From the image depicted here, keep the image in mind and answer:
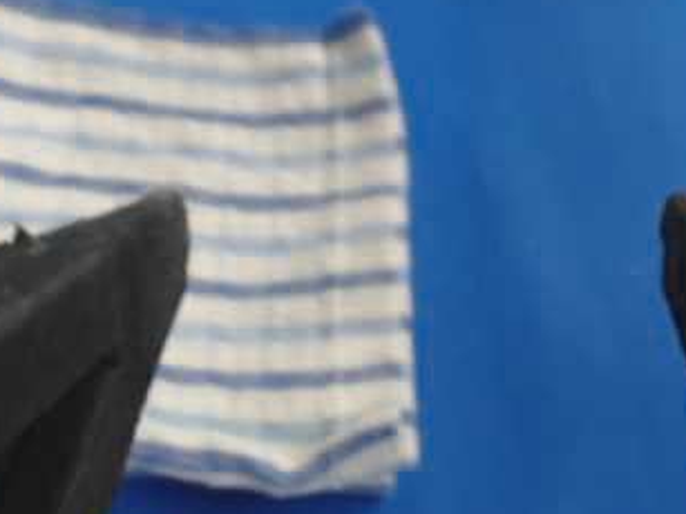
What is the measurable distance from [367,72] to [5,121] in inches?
3.84

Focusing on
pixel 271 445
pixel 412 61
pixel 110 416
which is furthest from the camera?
pixel 412 61

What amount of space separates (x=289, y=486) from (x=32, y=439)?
0.627 feet

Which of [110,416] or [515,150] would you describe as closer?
[110,416]

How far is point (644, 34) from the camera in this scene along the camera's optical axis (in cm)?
44.3

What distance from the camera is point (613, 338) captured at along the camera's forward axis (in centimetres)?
37.7

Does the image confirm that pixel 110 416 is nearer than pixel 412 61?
Yes

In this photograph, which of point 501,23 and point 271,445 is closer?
point 271,445

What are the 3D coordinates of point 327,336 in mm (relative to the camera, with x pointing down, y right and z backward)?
(20, -4, -353)

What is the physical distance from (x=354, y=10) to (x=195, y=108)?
0.053 m

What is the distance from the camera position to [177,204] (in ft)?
0.530

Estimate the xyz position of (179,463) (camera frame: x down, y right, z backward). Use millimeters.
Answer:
(46, -37, -325)

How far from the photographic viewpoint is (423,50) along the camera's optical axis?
1.390ft

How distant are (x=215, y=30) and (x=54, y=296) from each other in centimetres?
28.7

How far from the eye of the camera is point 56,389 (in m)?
0.128

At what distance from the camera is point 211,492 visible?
339mm

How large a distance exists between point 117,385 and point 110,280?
0.041 ft

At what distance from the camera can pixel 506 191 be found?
15.72 inches

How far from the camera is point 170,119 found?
388mm

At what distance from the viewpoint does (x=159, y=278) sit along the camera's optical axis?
0.513 ft

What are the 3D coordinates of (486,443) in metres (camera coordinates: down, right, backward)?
(0.046, 0.035, -0.354)

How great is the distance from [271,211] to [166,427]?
7.3 centimetres

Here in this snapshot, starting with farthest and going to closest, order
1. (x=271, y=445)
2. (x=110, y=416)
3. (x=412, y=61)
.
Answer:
(x=412, y=61) → (x=271, y=445) → (x=110, y=416)
